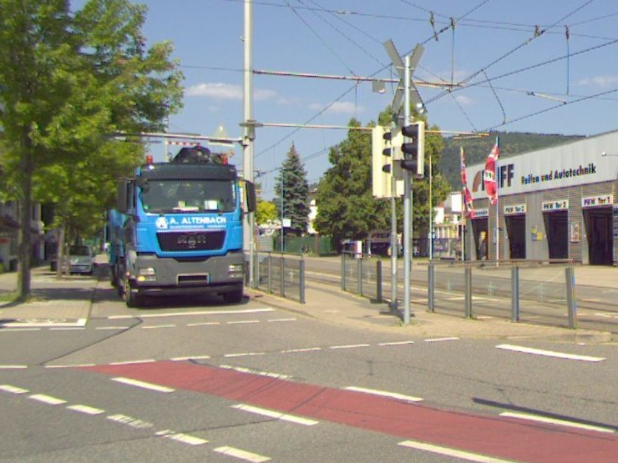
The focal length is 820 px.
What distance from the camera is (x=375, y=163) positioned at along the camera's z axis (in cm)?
1706

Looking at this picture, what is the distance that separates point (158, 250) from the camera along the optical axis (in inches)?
715

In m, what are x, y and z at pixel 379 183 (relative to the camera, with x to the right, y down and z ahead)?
(1.50, -0.94, 17.07)

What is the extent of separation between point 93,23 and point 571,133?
30.9 meters

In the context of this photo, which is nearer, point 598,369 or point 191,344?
point 598,369

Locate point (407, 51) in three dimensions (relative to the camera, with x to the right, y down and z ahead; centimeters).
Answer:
(169, -298, 1399)

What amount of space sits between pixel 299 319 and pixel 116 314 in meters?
3.44

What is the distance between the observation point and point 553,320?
12307 millimetres

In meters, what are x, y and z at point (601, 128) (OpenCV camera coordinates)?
(15.13, -5.15, 40.71)

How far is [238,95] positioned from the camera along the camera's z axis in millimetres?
25500

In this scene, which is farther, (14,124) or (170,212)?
(14,124)

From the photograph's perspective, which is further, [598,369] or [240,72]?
[240,72]

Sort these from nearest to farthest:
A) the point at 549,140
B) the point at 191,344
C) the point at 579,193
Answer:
the point at 191,344, the point at 579,193, the point at 549,140

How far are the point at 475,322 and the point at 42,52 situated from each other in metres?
11.3

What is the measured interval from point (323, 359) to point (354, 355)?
0.45 m

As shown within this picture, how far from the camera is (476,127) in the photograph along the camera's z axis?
27339mm

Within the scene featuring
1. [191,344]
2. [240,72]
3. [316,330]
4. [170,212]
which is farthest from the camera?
[240,72]

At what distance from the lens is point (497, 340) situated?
10560mm

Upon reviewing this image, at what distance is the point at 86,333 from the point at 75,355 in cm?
226

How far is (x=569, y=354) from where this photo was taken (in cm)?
958

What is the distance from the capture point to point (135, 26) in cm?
1967

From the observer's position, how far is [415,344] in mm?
10365

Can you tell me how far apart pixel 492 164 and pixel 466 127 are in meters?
16.1
